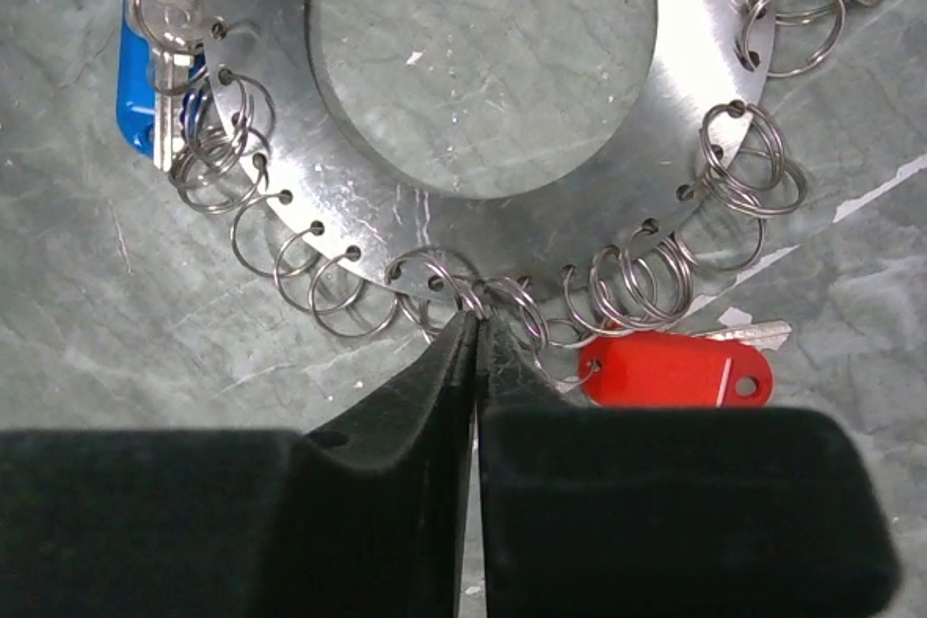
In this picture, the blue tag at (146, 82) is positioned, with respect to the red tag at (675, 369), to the left.
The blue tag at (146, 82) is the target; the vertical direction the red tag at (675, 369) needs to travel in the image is up.
